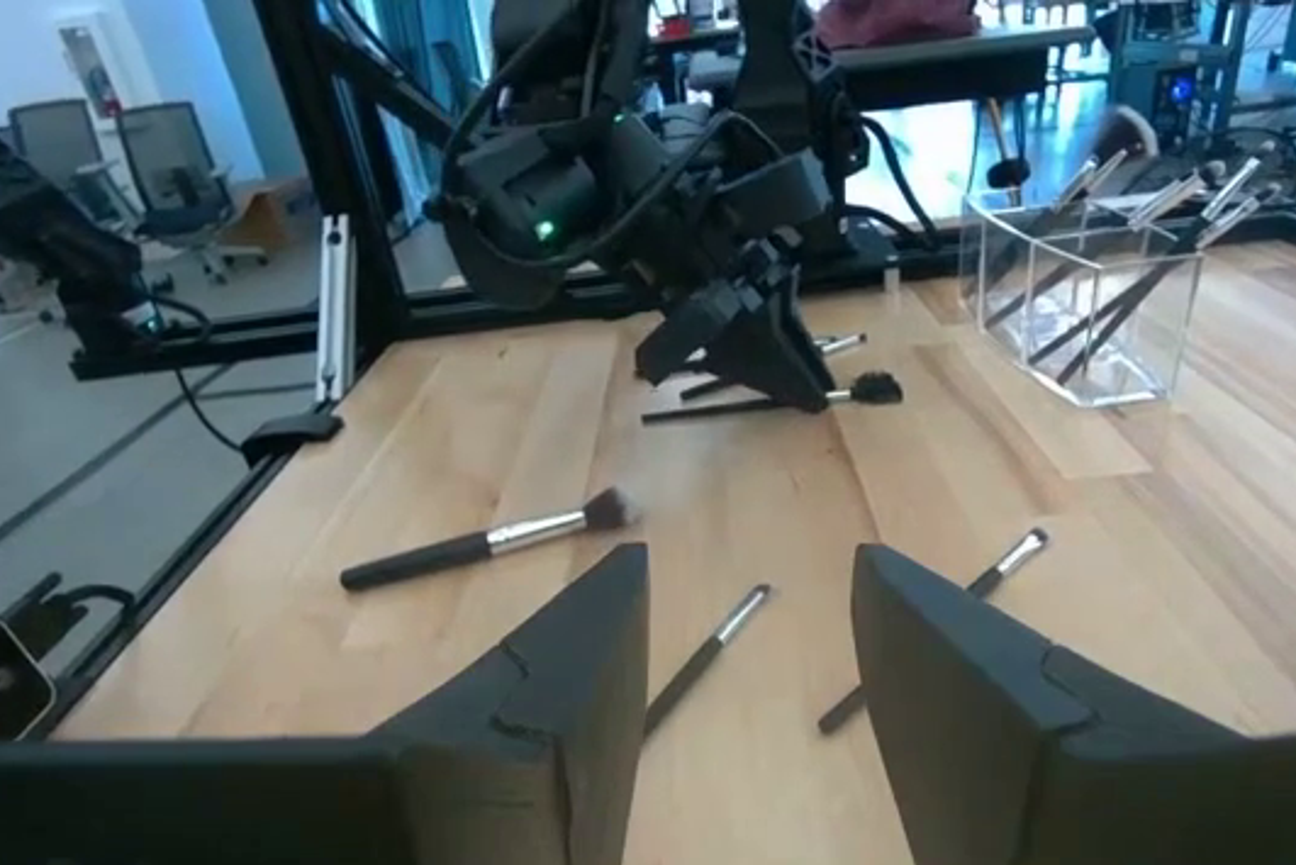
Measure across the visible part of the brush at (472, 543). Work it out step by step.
Real size ≈ 13.4 cm
Edge pixels: (342, 576), (628, 504)
Apparent size = √((628 - 342)² + (576 - 504)²) = 295 px
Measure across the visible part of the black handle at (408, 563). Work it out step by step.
Real size ≈ 6.7 cm
Edge pixels: (341, 580), (488, 544)
Apparent size = √((488 - 341)² + (580 - 544)²) = 151 px
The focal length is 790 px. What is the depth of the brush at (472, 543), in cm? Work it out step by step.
Distance = focal length · real size / apparent size = 790 · 13.4 / 295 = 35.9 cm
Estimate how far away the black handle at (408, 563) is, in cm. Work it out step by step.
Distance = focal length · real size / apparent size = 790 · 6.7 / 151 = 35.1 cm
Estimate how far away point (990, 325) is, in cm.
51.2
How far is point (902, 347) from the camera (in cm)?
52.1
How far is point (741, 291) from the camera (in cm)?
41.2
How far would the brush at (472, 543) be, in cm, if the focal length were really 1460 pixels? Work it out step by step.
Distance = focal length · real size / apparent size = 1460 · 13.4 / 295 = 66.3 cm
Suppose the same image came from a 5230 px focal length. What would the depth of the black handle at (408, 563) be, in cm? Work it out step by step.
Distance = focal length · real size / apparent size = 5230 · 6.7 / 151 = 232.1 cm
